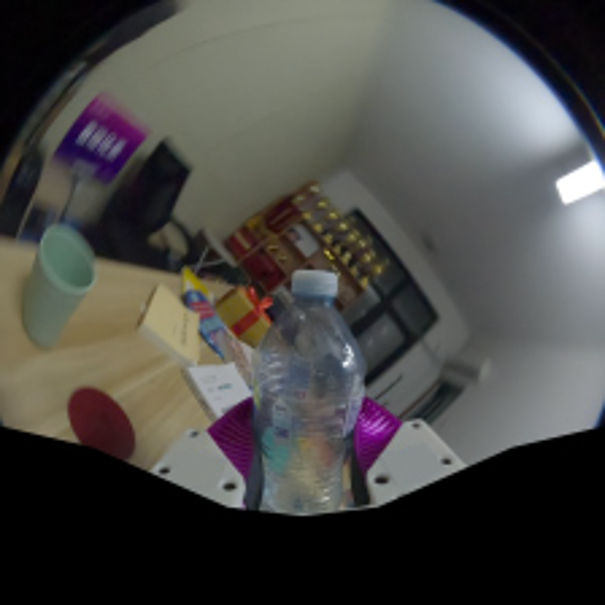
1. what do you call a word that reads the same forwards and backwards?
It's called a palindrome.
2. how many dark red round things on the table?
One
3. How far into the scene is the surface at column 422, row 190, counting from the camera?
Roughly 246 centimetres.
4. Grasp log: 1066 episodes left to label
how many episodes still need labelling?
1066 episodes
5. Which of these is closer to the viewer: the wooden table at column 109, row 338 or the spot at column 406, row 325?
The wooden table.
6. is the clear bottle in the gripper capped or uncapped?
Capped
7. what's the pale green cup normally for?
It's normally used for holding drinks.
